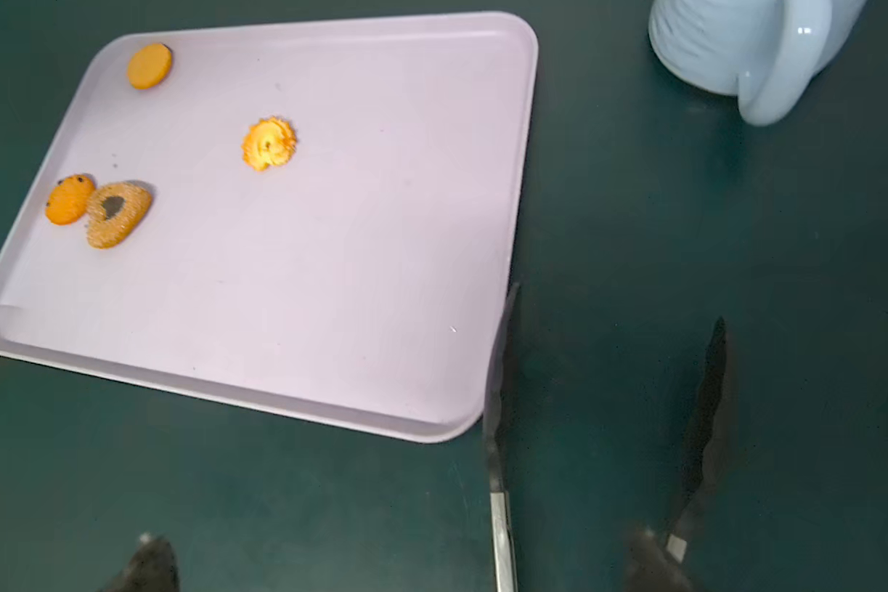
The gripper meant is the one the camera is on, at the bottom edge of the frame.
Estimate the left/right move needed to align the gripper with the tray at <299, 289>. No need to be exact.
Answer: Left 6 centimeters
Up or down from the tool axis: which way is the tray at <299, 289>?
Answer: Down
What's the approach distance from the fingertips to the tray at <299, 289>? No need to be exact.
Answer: Around 21 centimeters
